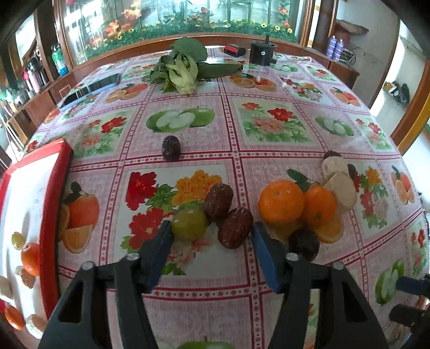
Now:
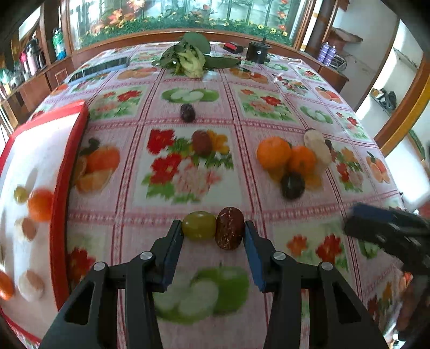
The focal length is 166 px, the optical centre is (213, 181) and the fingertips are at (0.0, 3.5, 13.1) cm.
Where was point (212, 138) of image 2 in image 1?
[202, 183]
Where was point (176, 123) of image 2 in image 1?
[159, 162]
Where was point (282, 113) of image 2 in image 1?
[295, 131]
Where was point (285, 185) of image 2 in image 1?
[294, 246]
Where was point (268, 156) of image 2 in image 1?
[274, 208]
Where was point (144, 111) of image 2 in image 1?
[126, 146]
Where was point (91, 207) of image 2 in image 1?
[76, 266]
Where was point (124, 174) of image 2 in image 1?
[103, 233]
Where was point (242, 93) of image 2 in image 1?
[243, 108]
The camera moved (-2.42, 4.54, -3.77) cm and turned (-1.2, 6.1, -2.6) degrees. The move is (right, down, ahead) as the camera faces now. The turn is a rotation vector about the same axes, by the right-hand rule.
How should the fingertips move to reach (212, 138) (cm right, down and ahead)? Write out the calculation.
In image 1: (202, 183)
Lens distortion: small
Without the rotation = (202, 183) rotated by (1.2, -6.1, 2.6) degrees = (184, 179)
Parallax in y = 179 - 138 = 41 px
Pixels from centre = 179 - 181 = -2 px
Depth = (focal length × move down - pixels from centre × move ahead) / parallax = (166 × 4.54 - (-2) × (-3.77)) / 41 = (753.64 - 7.54) / 41 = 746.1 / 41 = 18.2 cm
Right of the camera = (x - centre x) × depth / focal length = (212 - 213) × 18.2 / 166 = -0.1 cm
Down from the camera = (y - centre y) × depth / focal length = (138 - 181) × 18.2 / 166 = -4.7 cm
Offset = (right, down, depth) - fingertips = (-0.1, -4.7, 18.2) - (0.0, 3.5, 13.1) = (-0.1, -8.2, 5.1) cm
Would the fingertips close on that exact spot? no
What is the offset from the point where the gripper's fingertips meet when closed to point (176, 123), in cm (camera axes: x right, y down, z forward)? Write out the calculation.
In image 1: (159, 162)
Lens distortion: small
Without the rotation = (159, 162) rotated by (1.2, -6.1, 2.6) degrees = (140, 155)
Parallax in x = 140 - 176 = -36 px
Pixels from centre = 140 - 213 = -73 px
Depth = (focal length × move right - pixels from centre × move ahead) / parallax = (166 × (-2.42) - (-73) × (-3.77)) / (-36) = (-401.72 - 275.21) / (-36) = -676.93 / (-36) = 18.8 cm
Right of the camera ≈ -4.5 cm
Down from the camera ≈ -7.0 cm
Offset = (right, down, depth) - fingertips = (-4.5, -7.0, 18.8) - (0.0, 3.5, 13.1) = (-4.5, -10.5, 5.7) cm
Would the fingertips close on that exact spot? no
